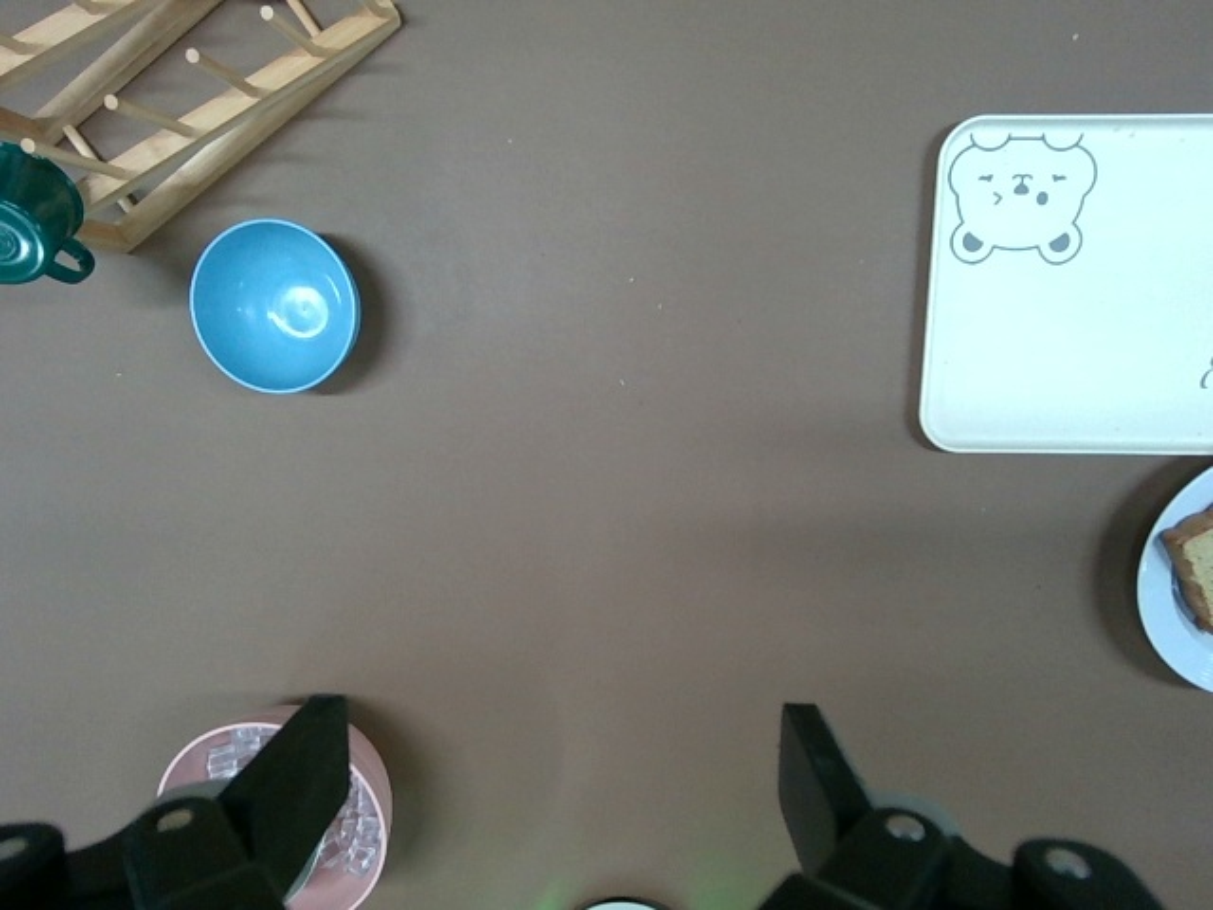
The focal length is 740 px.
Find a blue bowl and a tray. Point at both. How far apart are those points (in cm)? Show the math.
Blue bowl: pixel (271, 289), depth ~ 60.7 cm
Tray: pixel (1071, 237), depth ~ 58.8 cm
Difference in the image plane ~ 65.5 cm
Depth difference = 60.7 - 58.8 = 1.9 cm
Distance = sqrt(difference in the image plane**2 + depth difference**2) = sqrt(65.5**2 + 1.9**2) = 65.5 cm
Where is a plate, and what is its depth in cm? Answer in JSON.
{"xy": [1172, 634], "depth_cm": 61.5}
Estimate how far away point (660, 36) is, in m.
0.580
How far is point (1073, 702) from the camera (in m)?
0.656
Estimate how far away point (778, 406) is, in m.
0.624
